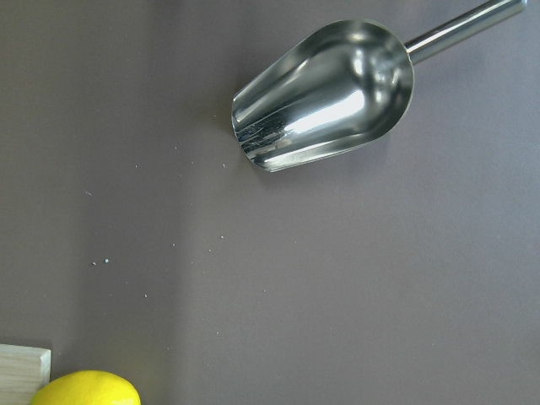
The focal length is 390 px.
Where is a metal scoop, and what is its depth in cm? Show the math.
Location: (326, 93)
Edge pixels: (344, 20), (408, 107)
Apparent size = √((408 − 344)² + (107 − 20)²) = 108 px
Physical size ≈ 8.4 cm
Depth = focal length × physical size ÷ apparent size = 390 × 8.4 ÷ 108 = 30.3 cm
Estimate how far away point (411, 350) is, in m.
0.363
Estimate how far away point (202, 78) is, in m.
0.336
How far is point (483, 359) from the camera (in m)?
0.367
